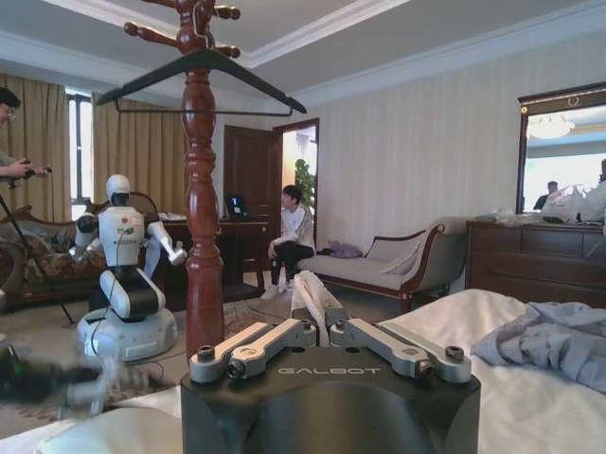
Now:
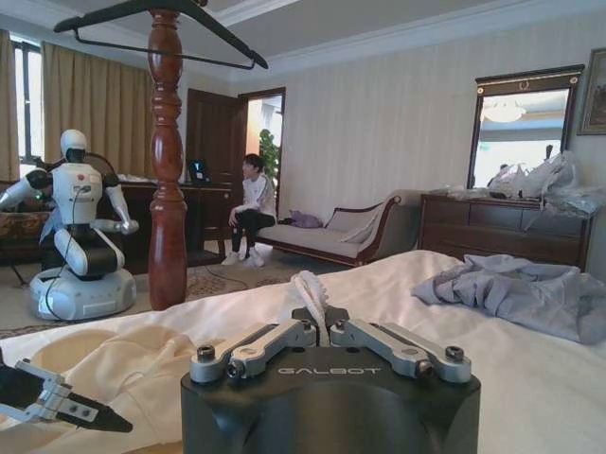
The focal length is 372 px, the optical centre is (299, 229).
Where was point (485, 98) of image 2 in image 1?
[530, 117]
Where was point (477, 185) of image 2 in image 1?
[528, 209]
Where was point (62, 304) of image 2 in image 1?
[107, 346]
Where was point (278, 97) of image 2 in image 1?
[312, 128]
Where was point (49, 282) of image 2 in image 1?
[95, 324]
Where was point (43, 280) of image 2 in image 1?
[89, 322]
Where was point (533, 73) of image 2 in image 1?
[582, 88]
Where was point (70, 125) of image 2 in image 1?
[116, 166]
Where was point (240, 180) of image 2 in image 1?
[277, 211]
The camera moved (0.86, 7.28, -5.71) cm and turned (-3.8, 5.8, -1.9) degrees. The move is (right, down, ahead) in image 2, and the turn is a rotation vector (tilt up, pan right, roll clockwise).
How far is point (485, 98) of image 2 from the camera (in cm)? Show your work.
In image 1: (530, 117)
Lens distortion: small
Corrected for the turn = (530, 117) rotated by (3.8, -5.8, 1.9) degrees = (489, 104)
Disparity in y = 104 - 98 = 6 px, too small to triangulate
Estimated depth ~ 316.4 cm
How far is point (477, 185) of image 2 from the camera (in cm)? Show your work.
In image 1: (528, 209)
Lens distortion: small
Corrected for the turn = (528, 209) rotated by (3.8, -5.8, 1.9) degrees = (481, 193)
Disparity in y = 193 - 185 = 8 px, too small to triangulate
Estimated depth ~ 324.9 cm
